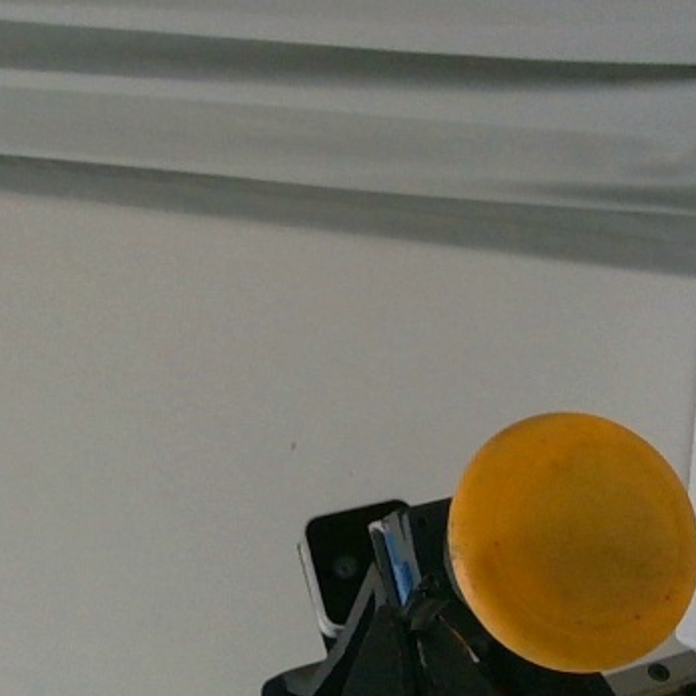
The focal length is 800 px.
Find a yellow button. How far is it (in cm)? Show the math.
Pixel: (572, 516)
Opposite edges: (573, 414), (573, 670)
Apparent size = 670 − 414 = 256 px
Actual size ≈ 3.5 cm
Distance = focal length × actual size / apparent size = 800 × 3.5 / 256 = 10.9 cm
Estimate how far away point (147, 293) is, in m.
0.876
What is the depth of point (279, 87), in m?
0.667
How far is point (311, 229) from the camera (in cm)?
86.8
